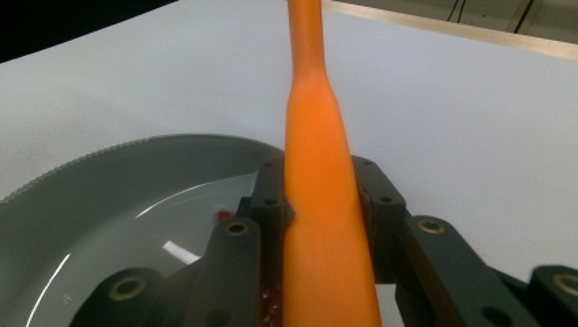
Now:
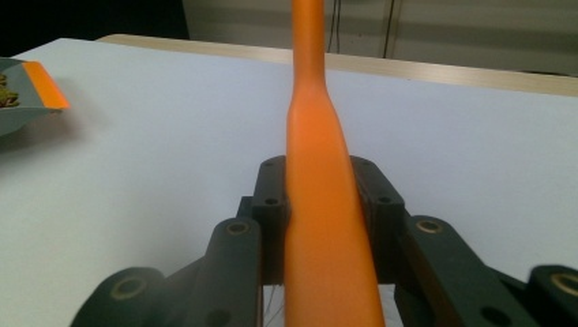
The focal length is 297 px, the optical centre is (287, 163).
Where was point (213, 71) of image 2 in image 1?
[423, 48]
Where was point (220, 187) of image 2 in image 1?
[553, 227]
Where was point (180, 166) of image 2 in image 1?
[468, 182]
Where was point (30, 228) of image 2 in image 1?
hidden
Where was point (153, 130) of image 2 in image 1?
[393, 119]
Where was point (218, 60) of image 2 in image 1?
[421, 34]
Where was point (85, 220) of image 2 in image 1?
hidden
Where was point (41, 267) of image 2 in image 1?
hidden
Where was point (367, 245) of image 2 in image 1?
on the gripper
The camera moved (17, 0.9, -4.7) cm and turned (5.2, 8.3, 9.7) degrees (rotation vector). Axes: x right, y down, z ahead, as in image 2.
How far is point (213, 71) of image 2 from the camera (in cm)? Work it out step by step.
Same point in image 1: (423, 48)
Lens distortion: small
With the camera's turn undone = (423, 48) rotated by (-5.2, -8.3, -9.7) degrees = (354, 67)
Parallax in x = 354 - 213 = 141 px
Pixels from centre = 354 - 287 = 67 px
Depth = (focal length × move right - pixels from centre × move ahead) / parallax = (297 × 17 - 67 × (-4.7)) / 141 = (5049 - (-314.9)) / 141 = 5363.9 / 141 = 38.0 cm
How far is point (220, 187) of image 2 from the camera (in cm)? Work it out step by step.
Same point in image 1: (553, 227)
Lens distortion: small
With the camera's turn undone = (553, 227) rotated by (-5.2, -8.3, -9.7) degrees = (496, 209)
Parallax in x = 496 - 220 = 276 px
Pixels from centre = 496 - 287 = 209 px
Depth = (focal length × move right - pixels from centre × move ahead) / parallax = (297 × 17 - 209 × (-4.7)) / 276 = (5049 - (-982.3)) / 276 = 6031.3 / 276 = 21.9 cm
